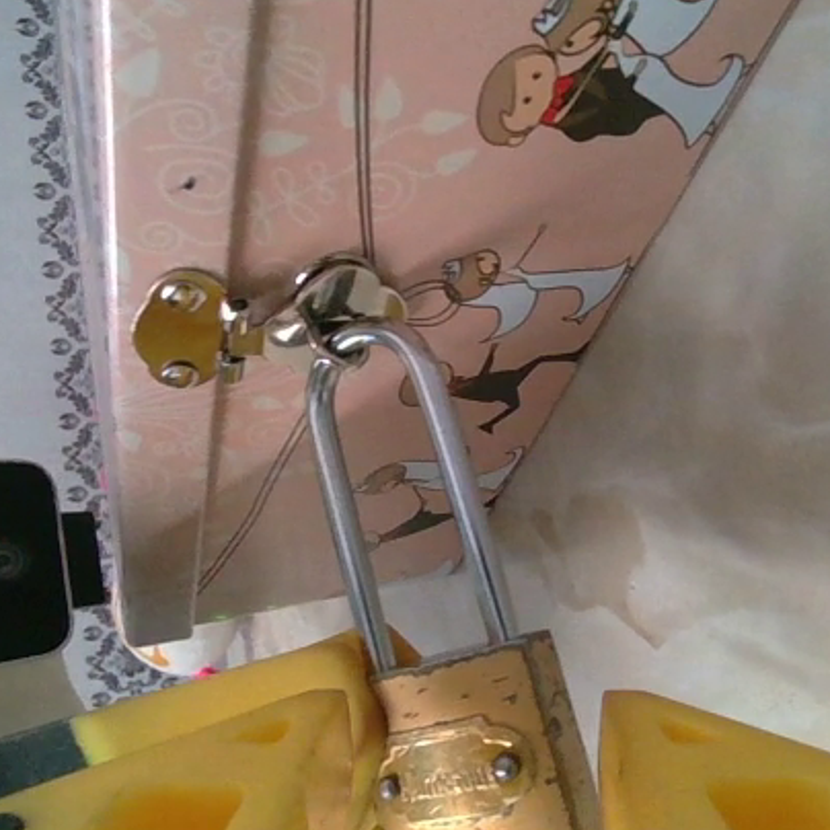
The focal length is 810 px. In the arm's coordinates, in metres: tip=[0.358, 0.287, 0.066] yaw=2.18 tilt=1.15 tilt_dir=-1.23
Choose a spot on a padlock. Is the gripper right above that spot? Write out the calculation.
Padlock: at (461, 779)
Spot straight below the gripper: (482, 721)
Offset right in the picture ≈ 0.001 m
Offset up in the picture ≈ -0.006 m
Picture right, in the arm's axes = (cos(yaw), sin(yaw)) = (cos(2.18), sin(2.18)) = (-0.572, 0.820)
Picture up, in the arm's axes = (-sin(yaw), cos(yaw)) = (-0.820, -0.572)
Move = offset right · picture right + offset up · picture up = 0.001 · (-0.572, 0.820) + (-0.006) · (-0.820, -0.572) = (0.004, 0.004) m
Goal = tip + move = (0.358, 0.287) + (0.004, 0.004) = (0.362, 0.291) m
Distance to move = √(0.004² + 0.004²) = 0.006 m
Lined up (within 0.02 m)? 0.006 < 0.02, so yes
